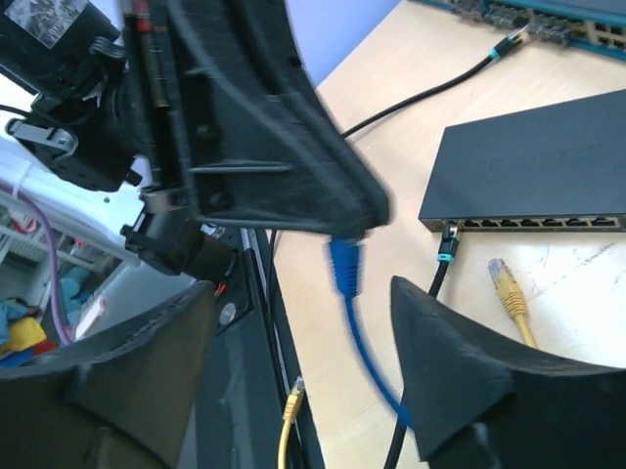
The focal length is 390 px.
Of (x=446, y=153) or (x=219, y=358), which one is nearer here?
(x=446, y=153)

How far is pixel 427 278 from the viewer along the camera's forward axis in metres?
0.325

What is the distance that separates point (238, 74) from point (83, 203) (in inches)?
14.79

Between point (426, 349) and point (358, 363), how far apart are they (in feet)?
0.793

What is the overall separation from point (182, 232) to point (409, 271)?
27.0cm

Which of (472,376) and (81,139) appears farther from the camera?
(81,139)

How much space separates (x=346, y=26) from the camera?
2.116 ft

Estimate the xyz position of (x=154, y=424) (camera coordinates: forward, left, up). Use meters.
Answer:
(0.094, 0.039, -0.046)

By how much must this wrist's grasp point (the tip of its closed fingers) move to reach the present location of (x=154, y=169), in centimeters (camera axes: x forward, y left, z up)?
(2.0, 6.5, 4.9)

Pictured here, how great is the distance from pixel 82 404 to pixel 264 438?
0.330 meters

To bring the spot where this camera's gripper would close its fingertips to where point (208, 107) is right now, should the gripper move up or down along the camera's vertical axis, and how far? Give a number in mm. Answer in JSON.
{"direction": "up", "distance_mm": 73}

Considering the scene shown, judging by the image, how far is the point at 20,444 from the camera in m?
0.056

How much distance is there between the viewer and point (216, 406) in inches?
16.61

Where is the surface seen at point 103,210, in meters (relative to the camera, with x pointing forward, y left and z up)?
(0.440, 0.243, 0.031)

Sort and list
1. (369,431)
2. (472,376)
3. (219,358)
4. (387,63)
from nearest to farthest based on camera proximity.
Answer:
(472,376) < (369,431) < (219,358) < (387,63)

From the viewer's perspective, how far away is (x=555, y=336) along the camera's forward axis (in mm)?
243

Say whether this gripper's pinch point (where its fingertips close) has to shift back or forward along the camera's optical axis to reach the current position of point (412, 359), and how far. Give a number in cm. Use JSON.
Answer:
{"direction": "back", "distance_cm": 3.2}

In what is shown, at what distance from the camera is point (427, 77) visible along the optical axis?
45.6 centimetres

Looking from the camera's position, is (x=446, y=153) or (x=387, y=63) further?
(x=387, y=63)

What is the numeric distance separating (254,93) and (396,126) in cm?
33.9

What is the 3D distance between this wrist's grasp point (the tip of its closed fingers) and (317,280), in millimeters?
267

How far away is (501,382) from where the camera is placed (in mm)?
61

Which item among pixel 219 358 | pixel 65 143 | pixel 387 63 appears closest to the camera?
pixel 65 143

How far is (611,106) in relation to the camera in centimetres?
26.4

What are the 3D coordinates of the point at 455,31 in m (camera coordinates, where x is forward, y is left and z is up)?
(0.463, -0.170, 0.249)

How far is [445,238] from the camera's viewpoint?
30.5 centimetres

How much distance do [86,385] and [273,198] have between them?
0.103m
